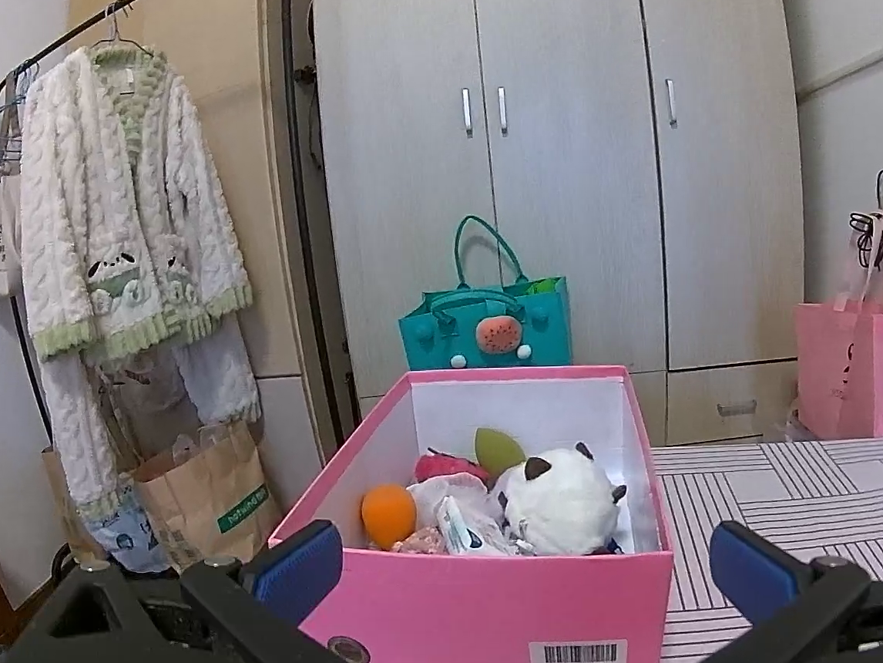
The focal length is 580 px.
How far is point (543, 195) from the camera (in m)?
1.150
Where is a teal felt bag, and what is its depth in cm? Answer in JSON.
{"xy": [486, 336], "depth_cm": 101.1}
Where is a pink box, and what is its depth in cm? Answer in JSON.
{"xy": [482, 610], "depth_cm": 26.7}
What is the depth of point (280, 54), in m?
1.147
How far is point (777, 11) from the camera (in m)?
1.003
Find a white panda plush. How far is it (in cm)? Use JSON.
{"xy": [559, 506], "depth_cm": 37.8}
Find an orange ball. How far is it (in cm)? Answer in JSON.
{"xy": [387, 513], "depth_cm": 39.6}
